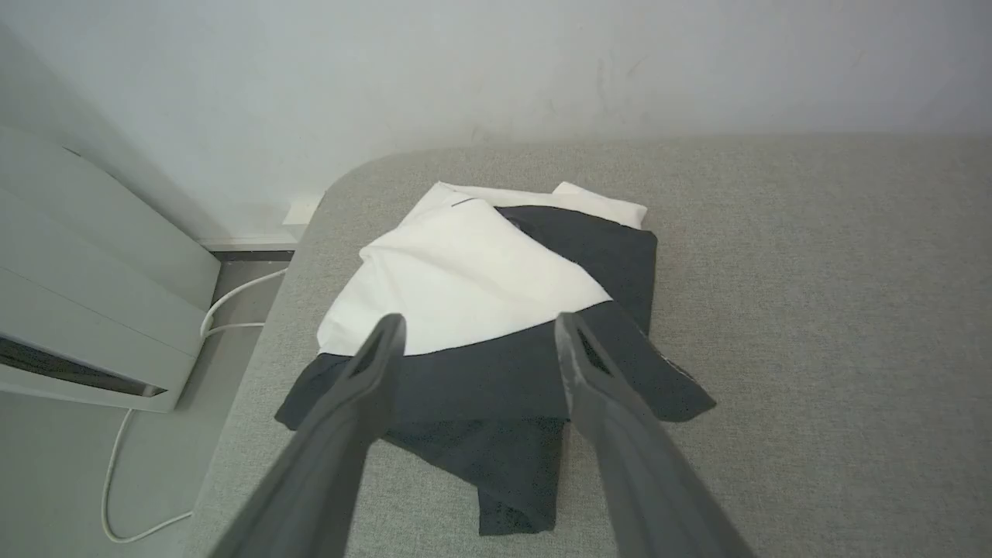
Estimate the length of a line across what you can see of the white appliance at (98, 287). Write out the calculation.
Physical size ≈ 36.8 cm
Edge pixels: (83, 402), (113, 177)
Size in pixels = sqrt((113 - 83)^2 + (402 - 177)^2) = 227 px
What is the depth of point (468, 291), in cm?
21.7
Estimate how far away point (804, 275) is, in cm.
25.2
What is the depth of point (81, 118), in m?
0.62
